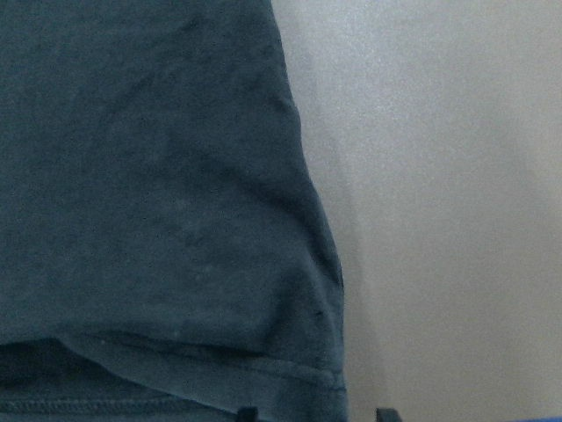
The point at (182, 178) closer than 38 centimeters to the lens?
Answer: yes
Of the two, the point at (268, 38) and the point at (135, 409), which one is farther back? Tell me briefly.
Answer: It would be the point at (268, 38).
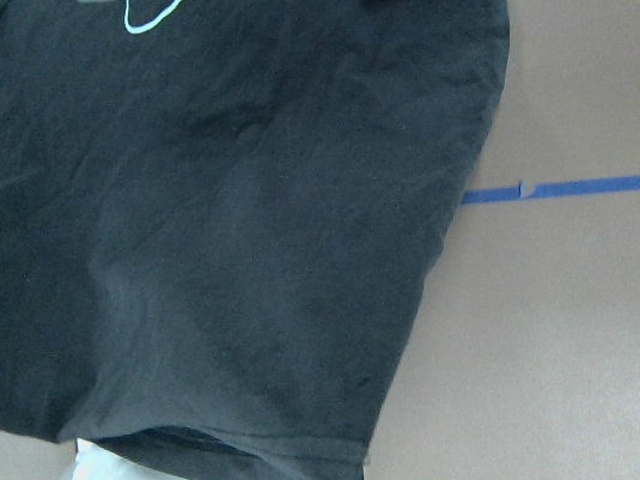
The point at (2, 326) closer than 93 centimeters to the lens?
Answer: yes
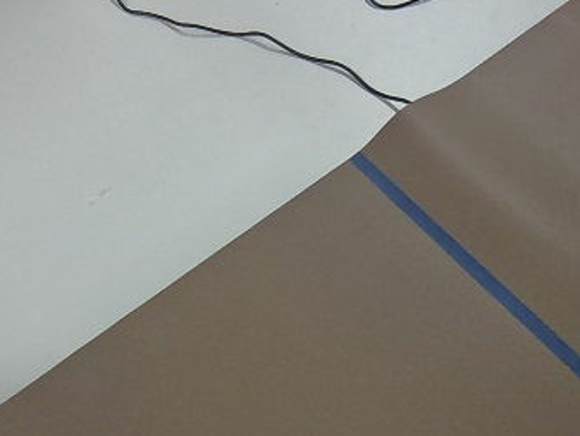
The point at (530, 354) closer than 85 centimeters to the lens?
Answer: yes
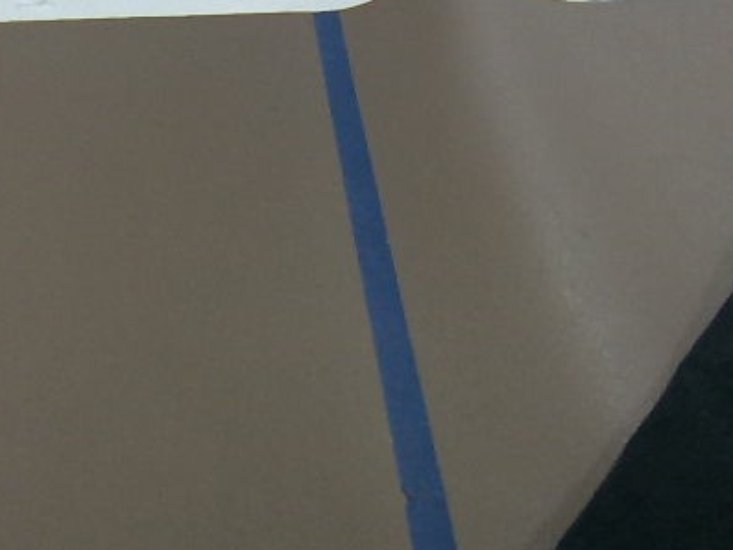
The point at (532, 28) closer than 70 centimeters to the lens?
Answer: yes
